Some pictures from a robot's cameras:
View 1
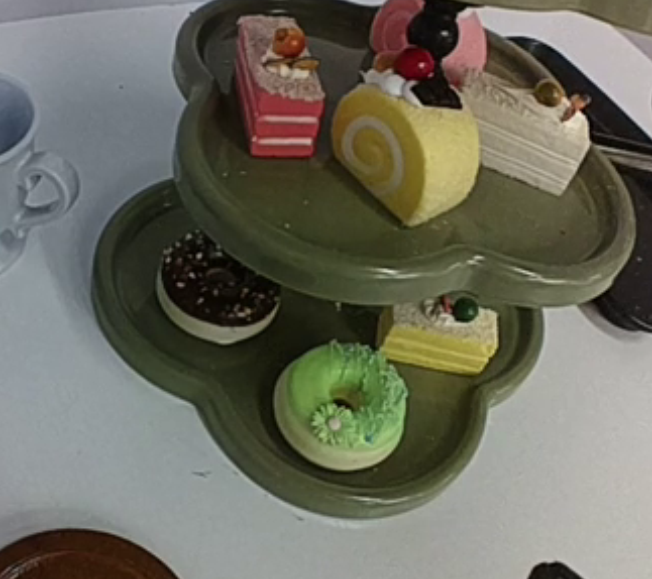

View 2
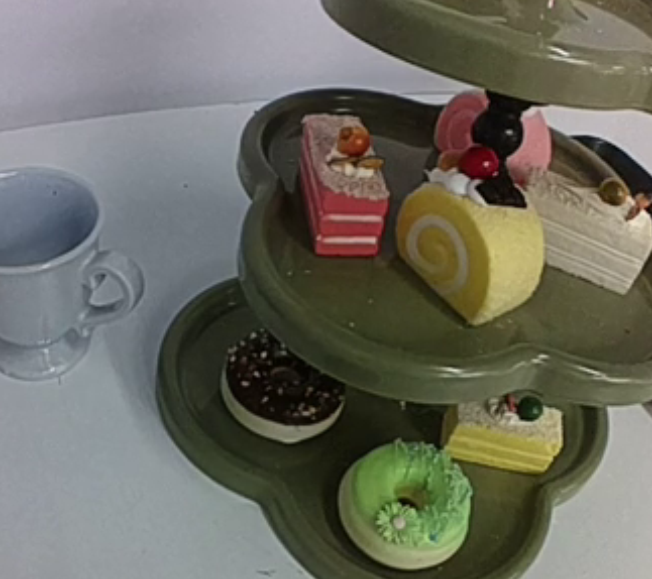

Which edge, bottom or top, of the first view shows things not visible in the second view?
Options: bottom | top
bottom
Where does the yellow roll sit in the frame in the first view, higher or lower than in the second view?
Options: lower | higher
higher
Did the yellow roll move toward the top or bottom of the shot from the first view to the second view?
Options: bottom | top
bottom
